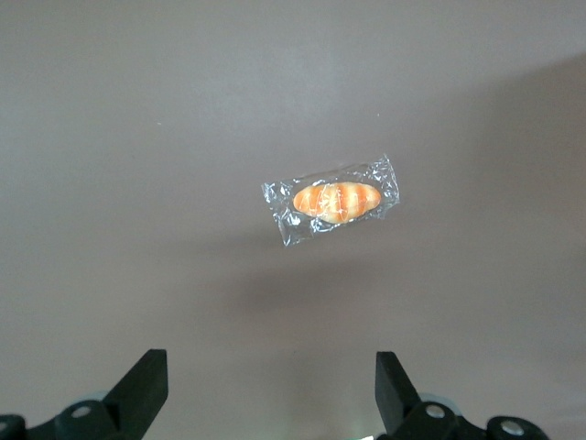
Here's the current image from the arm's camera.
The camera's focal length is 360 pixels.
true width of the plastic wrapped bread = 9 cm
